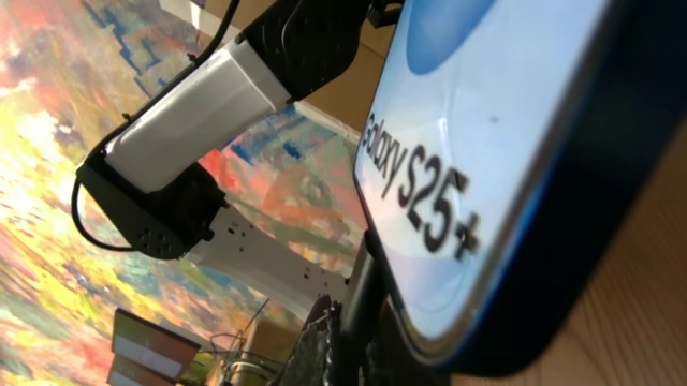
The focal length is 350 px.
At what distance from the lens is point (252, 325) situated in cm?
149.0

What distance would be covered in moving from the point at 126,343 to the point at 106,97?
116.2cm

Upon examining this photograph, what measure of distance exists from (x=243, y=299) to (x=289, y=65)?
143.8cm

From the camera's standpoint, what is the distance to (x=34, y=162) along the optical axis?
1.162m

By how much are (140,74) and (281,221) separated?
60.5 cm

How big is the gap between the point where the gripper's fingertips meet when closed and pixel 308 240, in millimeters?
1176

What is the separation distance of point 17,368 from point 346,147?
2813 mm

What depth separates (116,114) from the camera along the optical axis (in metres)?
1.004

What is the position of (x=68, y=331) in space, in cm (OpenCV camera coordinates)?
(-148.7, 76.9, 188.4)

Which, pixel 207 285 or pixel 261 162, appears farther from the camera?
pixel 207 285

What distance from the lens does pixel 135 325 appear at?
56.65 inches

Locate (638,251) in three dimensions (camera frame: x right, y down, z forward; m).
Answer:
(0.275, 0.056, 0.318)

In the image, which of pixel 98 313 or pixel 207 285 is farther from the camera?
pixel 98 313

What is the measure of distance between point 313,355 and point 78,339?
2487mm

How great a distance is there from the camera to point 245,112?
0.824ft

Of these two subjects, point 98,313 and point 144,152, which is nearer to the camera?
point 144,152

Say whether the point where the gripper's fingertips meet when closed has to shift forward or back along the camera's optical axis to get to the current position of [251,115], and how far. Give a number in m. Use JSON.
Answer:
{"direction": "forward", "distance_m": 0.157}

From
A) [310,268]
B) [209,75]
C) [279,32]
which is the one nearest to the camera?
[279,32]

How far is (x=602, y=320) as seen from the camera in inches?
12.50

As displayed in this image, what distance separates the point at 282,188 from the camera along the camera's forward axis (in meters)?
1.109

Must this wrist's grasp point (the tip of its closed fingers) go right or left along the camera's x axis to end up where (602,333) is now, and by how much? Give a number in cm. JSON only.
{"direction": "right", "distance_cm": 23.8}

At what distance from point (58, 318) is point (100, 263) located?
0.688 meters

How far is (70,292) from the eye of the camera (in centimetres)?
162.8

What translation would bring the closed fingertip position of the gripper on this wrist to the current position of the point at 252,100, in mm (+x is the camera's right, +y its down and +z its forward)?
(-61, -99, 148)

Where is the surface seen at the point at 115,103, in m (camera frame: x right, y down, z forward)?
(-0.639, -0.250, 0.981)

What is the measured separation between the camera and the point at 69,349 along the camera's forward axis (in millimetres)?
2014

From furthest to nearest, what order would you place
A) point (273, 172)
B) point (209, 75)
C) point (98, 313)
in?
point (98, 313)
point (273, 172)
point (209, 75)
